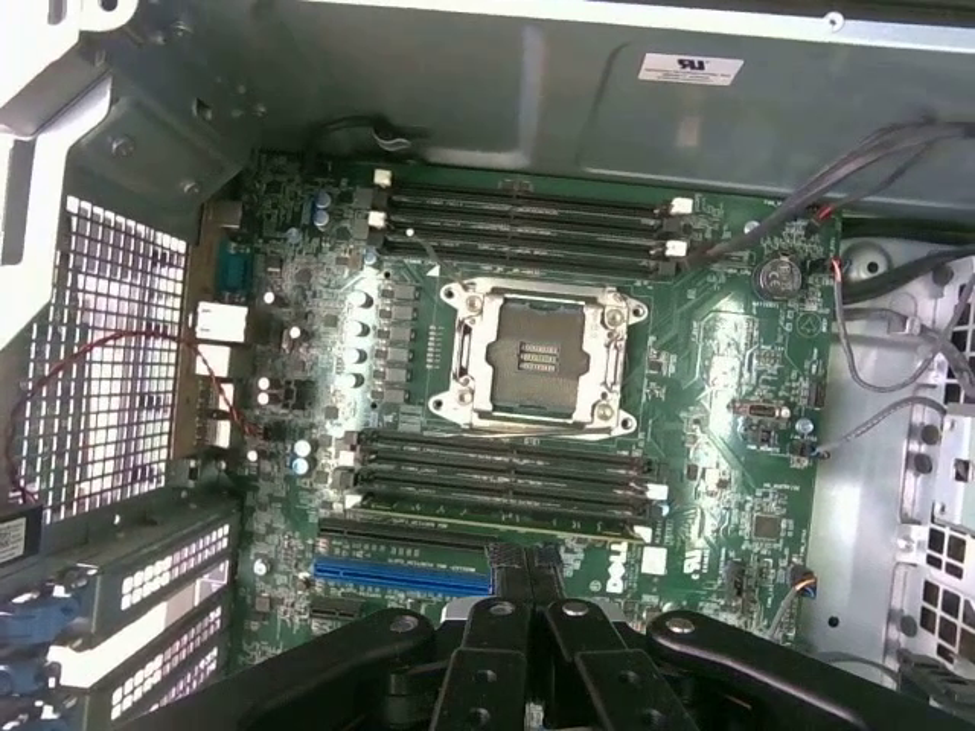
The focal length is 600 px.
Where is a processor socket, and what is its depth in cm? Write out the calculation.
Location: (540, 346)
Opposite edges: (454, 351), (621, 366)
Size in the image = sqrt((621 - 454)^2 + (366 - 351)^2) = 168 px
Actual size: about 8.2 cm
Distance from the camera = focal length * actual size / size in the image = 600 * 8.2 / 168 = 29.3 cm
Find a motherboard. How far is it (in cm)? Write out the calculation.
Location: (495, 358)
Opposite edges: (240, 408), (812, 451)
Size in the image = sqrt((812 - 240)^2 + (451 - 408)^2) = 574 px
Actual size: about 28.1 cm
Distance from the camera = focal length * actual size / size in the image = 600 * 28.1 / 574 = 29.4 cm
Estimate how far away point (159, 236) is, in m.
0.25
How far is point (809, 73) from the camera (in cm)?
18.5
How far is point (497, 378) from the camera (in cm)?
29.8
